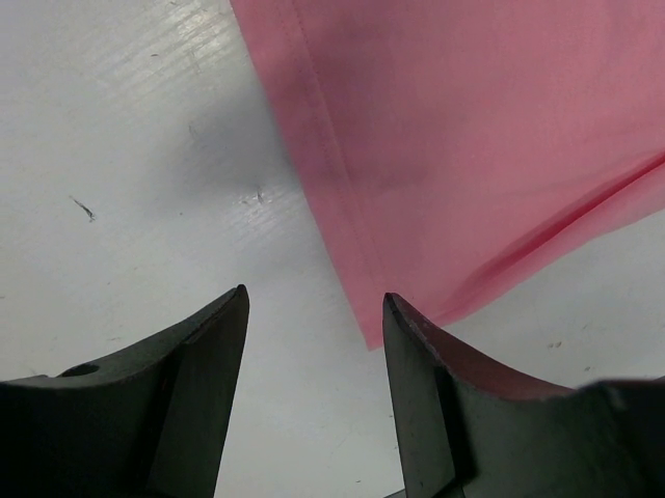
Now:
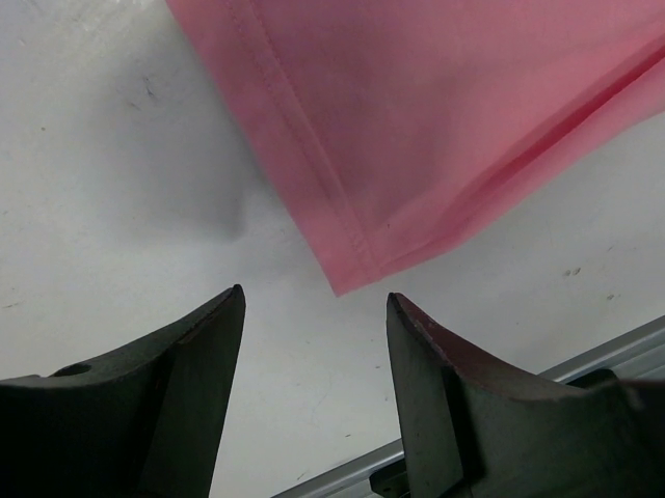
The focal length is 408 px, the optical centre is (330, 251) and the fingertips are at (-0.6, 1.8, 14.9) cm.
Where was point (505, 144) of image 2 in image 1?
[501, 245]
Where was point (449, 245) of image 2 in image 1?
[458, 316]
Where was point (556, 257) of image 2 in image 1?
[541, 332]
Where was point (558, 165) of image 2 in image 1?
[541, 262]
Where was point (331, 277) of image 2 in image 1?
[366, 335]
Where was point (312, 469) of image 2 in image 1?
out of view
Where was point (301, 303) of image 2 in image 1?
[337, 354]
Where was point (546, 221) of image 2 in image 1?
[533, 303]
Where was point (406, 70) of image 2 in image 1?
[432, 193]
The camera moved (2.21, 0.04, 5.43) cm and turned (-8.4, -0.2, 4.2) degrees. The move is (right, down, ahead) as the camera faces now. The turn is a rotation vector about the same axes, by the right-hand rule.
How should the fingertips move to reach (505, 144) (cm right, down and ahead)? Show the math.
In image 1: (501, 245)
Lens distortion: small
With the camera's turn undone = (501, 245) rotated by (8.4, 0.2, -4.2) degrees = (502, 172)
Shift in y = 172 - 144 = 28 px
Pixels from centre = 172 - 251 = -79 px
Depth = (focal length * move down - pixels from centre * move ahead) / shift = (408 * 0.04 - (-79) * 5.43) / 28 = (16.32 - (-428.97)) / 28 = 445.29 / 28 = 15.9 cm
Right of the camera = (x - centre x) * depth / focal length = (505 - 330) * 15.9 / 408 = 6.8 cm
Down from the camera = (y - centre y) * depth / focal length = (144 - 251) * 15.9 / 408 = -4.2 cm
Offset = (right, down, depth) - fingertips = (6.8, -4.2, 15.9) - (-0.6, 1.8, 14.9) = (7.4, -6.0, 1.0) cm
Would closing now pinch that exact spot? no
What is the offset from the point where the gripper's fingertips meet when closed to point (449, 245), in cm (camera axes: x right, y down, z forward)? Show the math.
In image 1: (458, 316)
Lens distortion: small, but the point shifts too little to triangulate reliably
Depth: about 18.4 cm
Right of the camera = (x - centre x) * depth / focal length = (449 - 330) * 18.4 / 408 = 5.4 cm
Down from the camera = (y - centre y) * depth / focal length = (245 - 251) * 18.4 / 408 = -0.3 cm
Offset = (right, down, depth) - fingertips = (5.4, -0.3, 18.4) - (-0.6, 1.8, 14.9) = (6.0, -2.1, 3.5) cm
Would closing now pinch that exact spot? no
